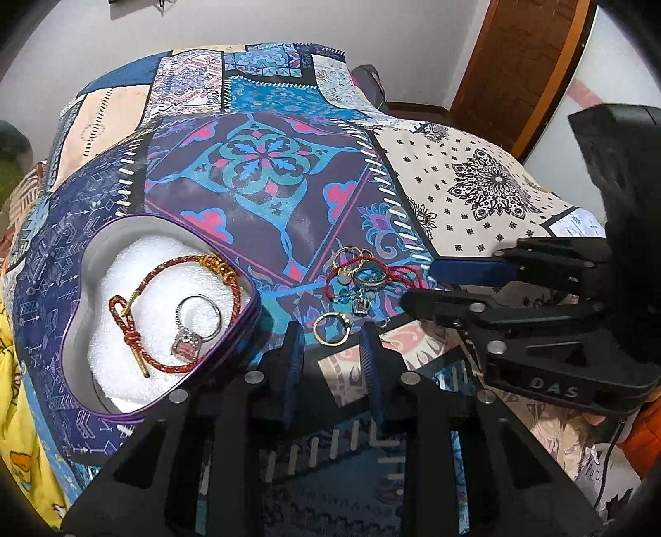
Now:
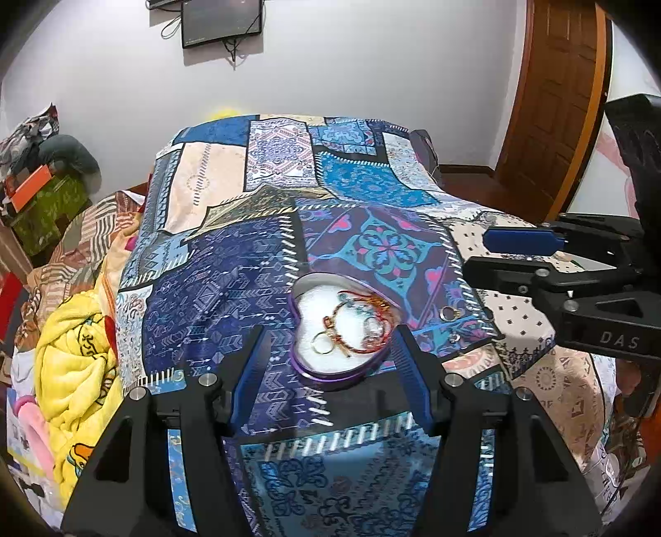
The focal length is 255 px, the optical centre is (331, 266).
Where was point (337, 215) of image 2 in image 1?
[201, 124]
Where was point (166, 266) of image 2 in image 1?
[33, 232]
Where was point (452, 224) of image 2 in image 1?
[380, 129]
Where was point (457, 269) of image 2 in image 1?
[384, 185]
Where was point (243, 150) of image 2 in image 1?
[146, 88]
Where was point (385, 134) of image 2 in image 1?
[315, 56]
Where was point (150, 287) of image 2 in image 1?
[23, 261]
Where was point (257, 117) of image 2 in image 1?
[170, 53]
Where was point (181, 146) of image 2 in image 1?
[82, 97]
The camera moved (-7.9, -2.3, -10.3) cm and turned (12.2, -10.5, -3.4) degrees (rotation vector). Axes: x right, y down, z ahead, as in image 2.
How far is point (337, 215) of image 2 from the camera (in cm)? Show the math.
Match in image 1: (201, 124)
Lens distortion: too large to triangulate
Depth by eye ≈ 31.9 cm
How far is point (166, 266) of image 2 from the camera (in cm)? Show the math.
Match in image 1: (33, 232)
Lens distortion: too large to triangulate
Depth by eye ≈ 29.0 cm
